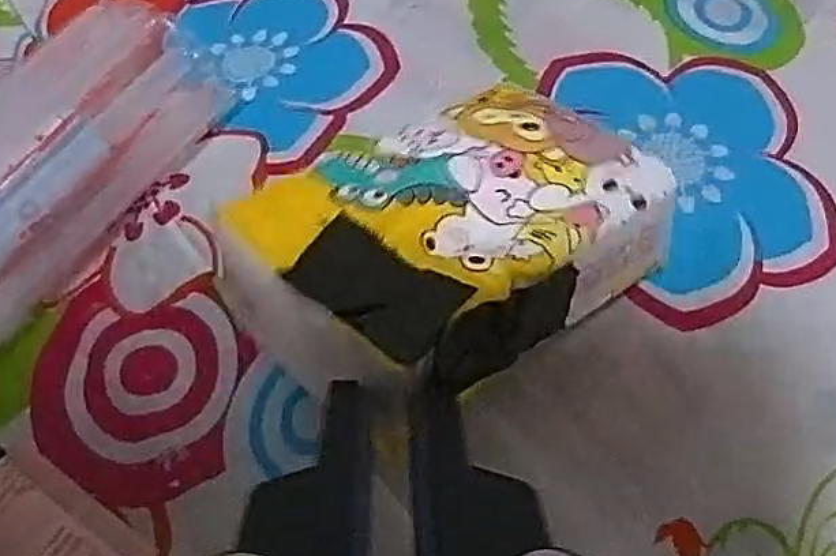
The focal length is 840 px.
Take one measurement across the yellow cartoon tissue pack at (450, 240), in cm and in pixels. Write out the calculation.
Physical span ≈ 4.5 cm
Edge pixels: (388, 136), (519, 354)
Span in pixels = √((519 − 388)² + (354 − 136)²) = 254 px
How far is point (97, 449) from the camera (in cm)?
15.2
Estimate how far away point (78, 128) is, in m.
0.19
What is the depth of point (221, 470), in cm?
14.8
